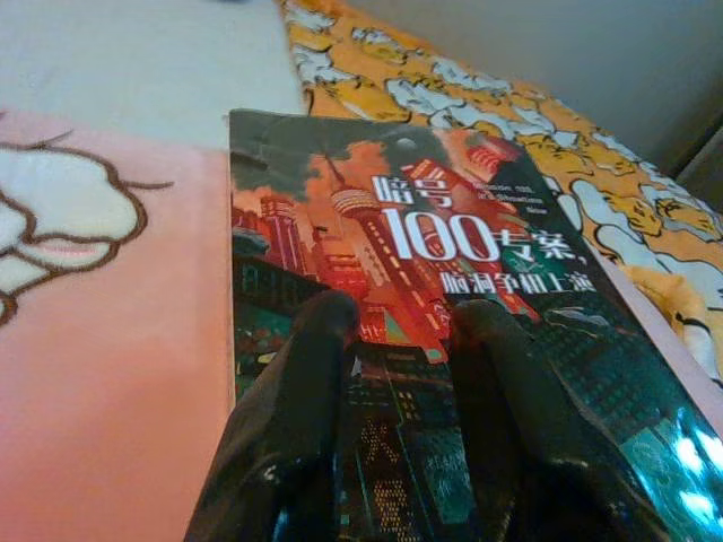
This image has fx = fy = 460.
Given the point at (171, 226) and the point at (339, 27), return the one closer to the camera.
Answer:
The point at (171, 226)
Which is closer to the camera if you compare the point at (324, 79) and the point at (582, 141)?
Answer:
The point at (324, 79)
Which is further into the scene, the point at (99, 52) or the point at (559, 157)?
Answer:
The point at (559, 157)
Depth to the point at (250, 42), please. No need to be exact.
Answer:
Roughly 28in
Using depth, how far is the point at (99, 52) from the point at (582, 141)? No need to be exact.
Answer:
Roughly 32in
